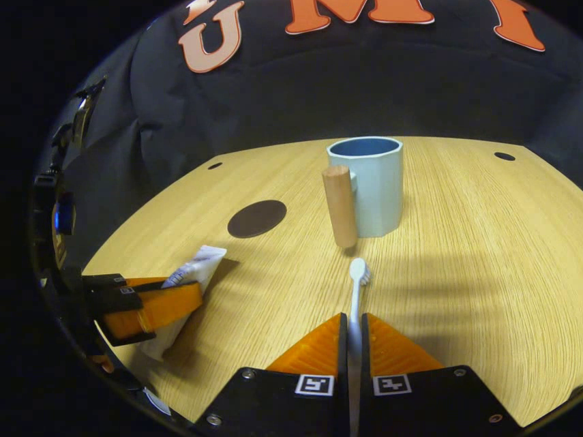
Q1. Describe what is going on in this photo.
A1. A gripper with black and orange fingers is holding a toothbrush above a light wooden table, with a pale blue mug just beyond it. Another orange-fingered gripper appears at the left beside a white tube. A dark cloth with orange letters hangs in the background.

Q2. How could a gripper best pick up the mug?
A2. Grasp it by its handle and keep it upright.

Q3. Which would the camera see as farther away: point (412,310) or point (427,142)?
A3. point (427,142)

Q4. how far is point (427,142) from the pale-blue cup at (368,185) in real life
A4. ~0.409 metres

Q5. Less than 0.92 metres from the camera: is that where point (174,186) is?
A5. yes

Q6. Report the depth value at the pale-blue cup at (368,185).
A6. ~0.186 metres

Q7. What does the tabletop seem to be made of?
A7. Light-coloured wood or wood laminate.

